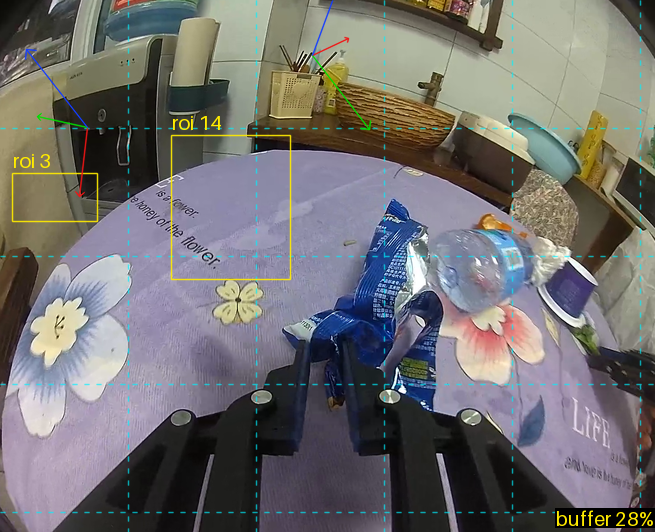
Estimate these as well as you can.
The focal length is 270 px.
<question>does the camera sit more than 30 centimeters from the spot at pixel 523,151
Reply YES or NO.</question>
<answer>YES</answer>
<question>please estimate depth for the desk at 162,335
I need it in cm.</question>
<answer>14 centimeters</answer>
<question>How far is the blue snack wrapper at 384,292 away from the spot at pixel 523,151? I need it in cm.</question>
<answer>73 centimeters</answer>
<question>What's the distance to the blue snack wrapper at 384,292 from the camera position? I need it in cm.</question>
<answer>14 centimeters</answer>
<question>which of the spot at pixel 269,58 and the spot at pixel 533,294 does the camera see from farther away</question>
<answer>the spot at pixel 269,58</answer>
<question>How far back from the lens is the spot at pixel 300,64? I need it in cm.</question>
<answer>64 centimeters</answer>
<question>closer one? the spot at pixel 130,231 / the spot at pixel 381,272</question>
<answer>the spot at pixel 381,272</answer>
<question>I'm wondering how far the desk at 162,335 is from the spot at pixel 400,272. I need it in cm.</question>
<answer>15 centimeters</answer>
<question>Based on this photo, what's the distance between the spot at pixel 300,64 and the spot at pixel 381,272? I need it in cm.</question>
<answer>81 centimeters</answer>
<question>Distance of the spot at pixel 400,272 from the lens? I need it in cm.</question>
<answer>14 centimeters</answer>
